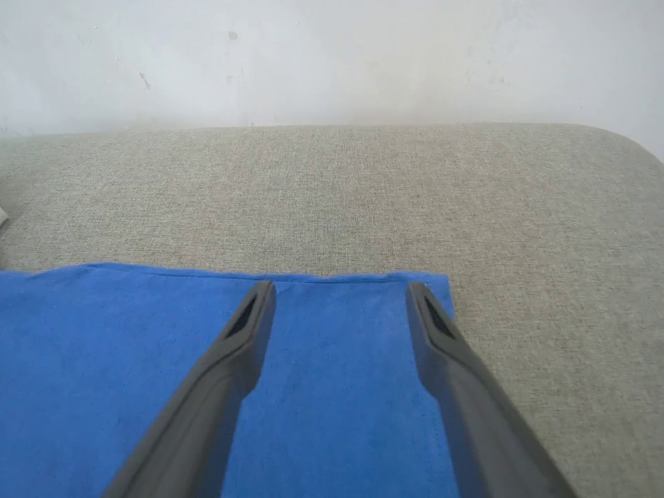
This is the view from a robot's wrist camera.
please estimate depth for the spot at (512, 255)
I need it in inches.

The distance from the camera to the spot at (512, 255) is 8.7 inches.

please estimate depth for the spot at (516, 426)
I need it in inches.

The distance from the camera to the spot at (516, 426) is 2.4 inches.

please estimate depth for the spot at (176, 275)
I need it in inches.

The distance from the camera to the spot at (176, 275) is 8.3 inches.

